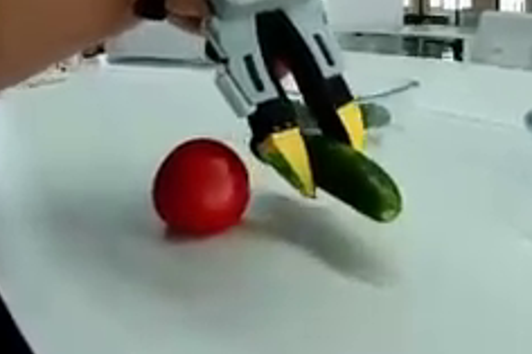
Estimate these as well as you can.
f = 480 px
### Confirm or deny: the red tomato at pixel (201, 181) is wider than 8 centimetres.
No

